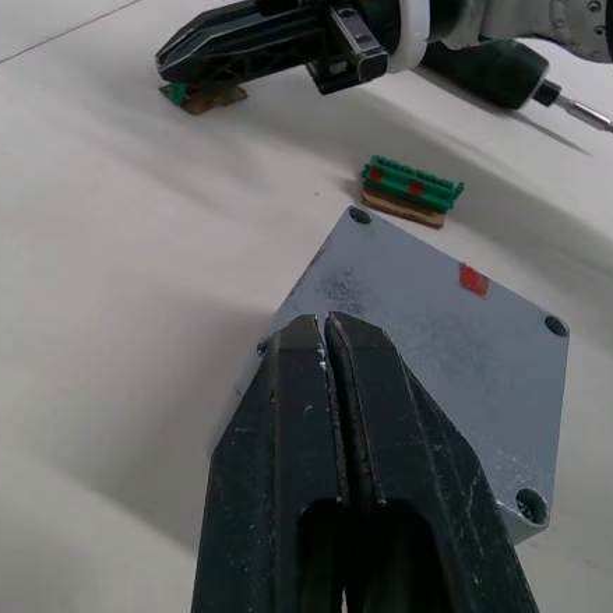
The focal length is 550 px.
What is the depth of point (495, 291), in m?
0.164
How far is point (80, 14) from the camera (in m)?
0.302
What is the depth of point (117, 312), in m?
0.184
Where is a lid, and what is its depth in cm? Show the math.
Location: (437, 331)
Edges: (321, 247), (558, 447)
Size in pixels = sqrt((558 - 321)^2 + (447 - 247)^2) = 310 px
Real size ≈ 7.9 cm
Distance = focal length * real size / size in pixels = 550 * 7.9 / 310 = 14.0 cm
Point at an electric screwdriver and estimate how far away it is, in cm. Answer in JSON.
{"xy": [514, 77], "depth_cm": 35.4}
